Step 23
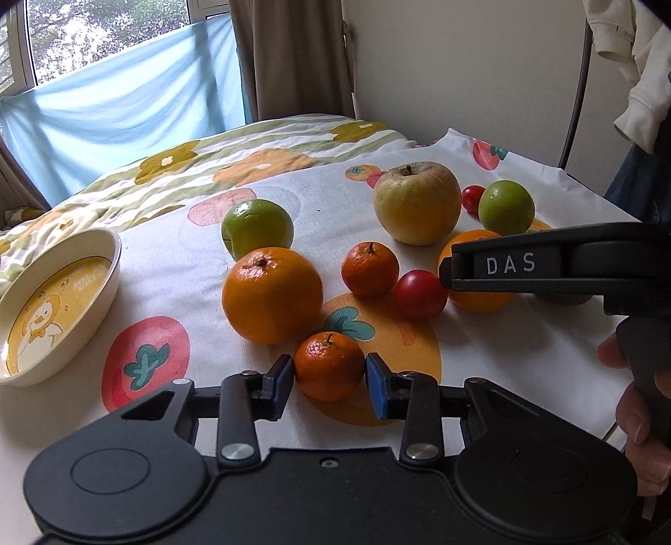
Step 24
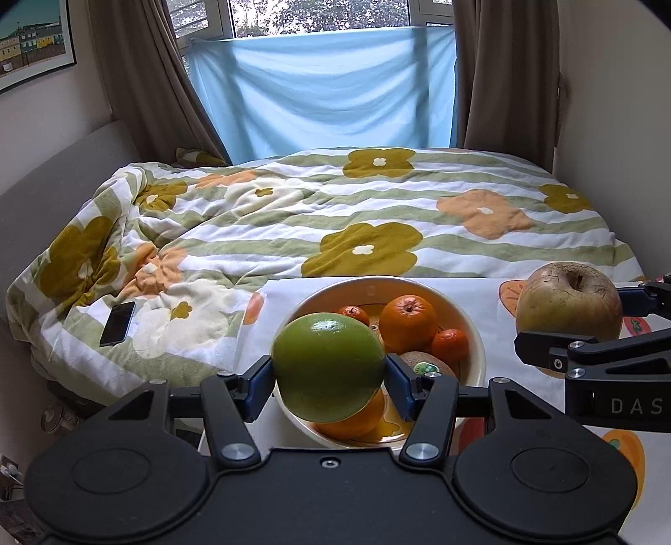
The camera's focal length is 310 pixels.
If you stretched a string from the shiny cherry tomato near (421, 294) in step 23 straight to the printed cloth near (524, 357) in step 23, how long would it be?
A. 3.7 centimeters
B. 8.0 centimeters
B. 8.0 centimeters
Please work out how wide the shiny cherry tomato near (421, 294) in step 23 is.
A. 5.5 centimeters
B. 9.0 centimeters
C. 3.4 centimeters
C. 3.4 centimeters
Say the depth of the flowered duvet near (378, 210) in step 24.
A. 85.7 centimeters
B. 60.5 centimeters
A. 85.7 centimeters
